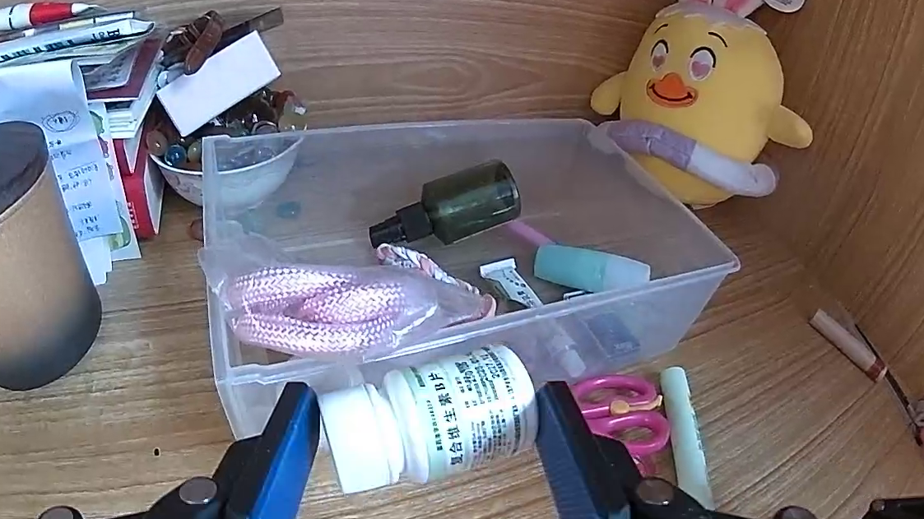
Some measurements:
1. If the hand sits mid-frame, which side of it, right or left, has more room to spare because of the plush chick?
Left.
2. Sweeping the plush chick farther from the white pill bottle near (454, 422): fingers go on which side of the plush chick, right or left, in the camera view?
Left.
3. In standard image coordinates, where y grows downward, which of the plush chick or the white pill bottle near (454, 422) has the larger y value?
The white pill bottle.
4. Taking image rows numbered from the bottom, is the row of the plush chick minus the row of the white pill bottle near (454, 422) negative or positive?
Positive.
